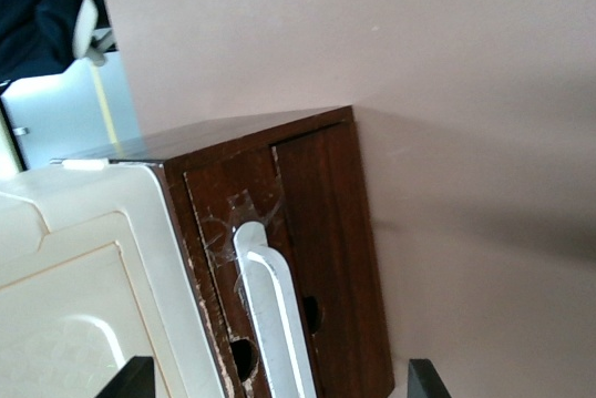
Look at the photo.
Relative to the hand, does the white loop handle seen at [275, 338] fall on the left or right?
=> left
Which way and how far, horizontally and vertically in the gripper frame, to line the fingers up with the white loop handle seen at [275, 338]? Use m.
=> 0.017 left and 0.091 down
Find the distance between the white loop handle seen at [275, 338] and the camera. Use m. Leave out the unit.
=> 0.361
